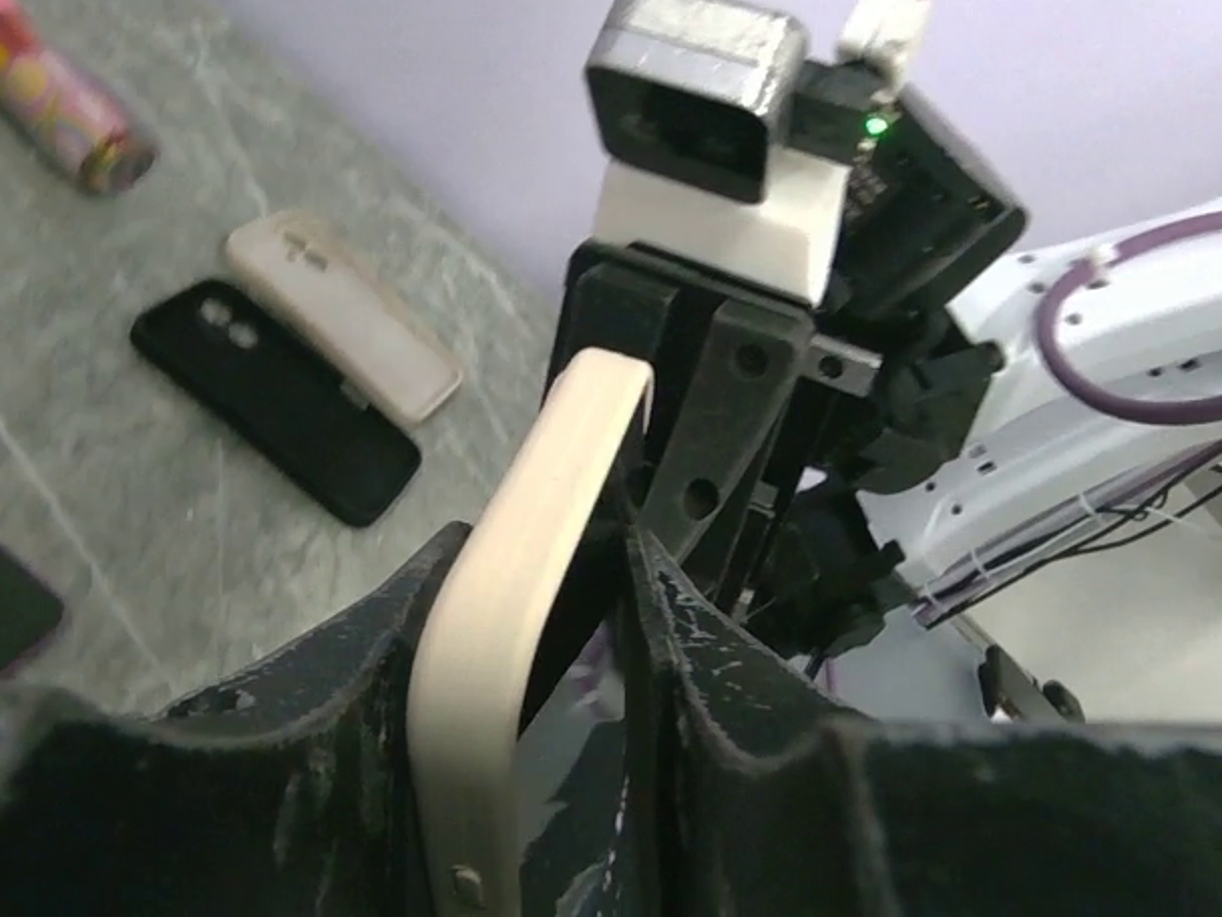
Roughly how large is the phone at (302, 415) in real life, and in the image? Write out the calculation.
Physical span ≈ 15.4 cm
Edge pixels: (165, 300), (398, 495)
Span in the image = √((398 − 165)² + (495 − 300)²) = 304 px
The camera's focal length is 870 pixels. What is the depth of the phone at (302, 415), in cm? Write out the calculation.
Depth = focal length × physical span / span in the image = 870 × 15.4 / 304 = 44.1 cm
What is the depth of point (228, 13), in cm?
65.6
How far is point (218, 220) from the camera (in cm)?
50.8
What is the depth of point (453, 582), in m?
0.10
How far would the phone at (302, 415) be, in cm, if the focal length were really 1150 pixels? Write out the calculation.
Depth = focal length × physical span / span in the image = 1150 × 15.4 / 304 = 58.3 cm
